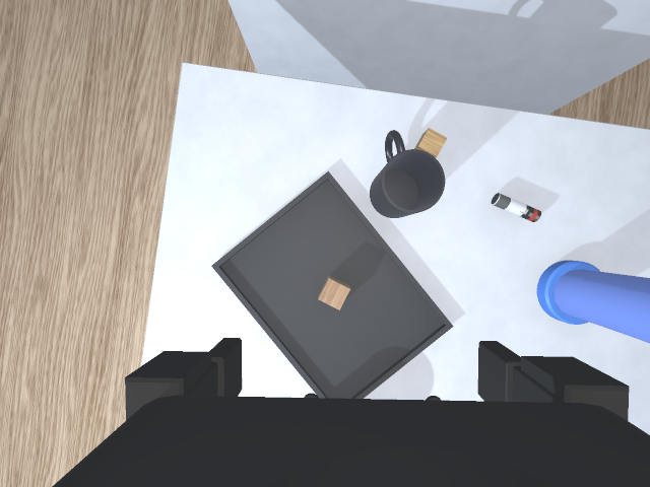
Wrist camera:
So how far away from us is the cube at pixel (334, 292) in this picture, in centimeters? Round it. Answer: Approximately 43 centimeters.
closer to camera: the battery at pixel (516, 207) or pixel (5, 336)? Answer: The battery at pixel (516, 207).
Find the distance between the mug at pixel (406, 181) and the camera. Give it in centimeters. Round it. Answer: Approximately 46 centimeters.
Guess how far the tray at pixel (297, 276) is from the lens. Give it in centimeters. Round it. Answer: Approximately 46 centimeters.
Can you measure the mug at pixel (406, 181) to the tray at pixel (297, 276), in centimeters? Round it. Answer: Approximately 21 centimeters.
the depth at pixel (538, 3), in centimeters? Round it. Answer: Approximately 52 centimeters.
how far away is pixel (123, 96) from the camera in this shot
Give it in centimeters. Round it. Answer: Approximately 114 centimeters.
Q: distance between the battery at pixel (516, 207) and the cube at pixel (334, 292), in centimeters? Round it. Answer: Approximately 28 centimeters.
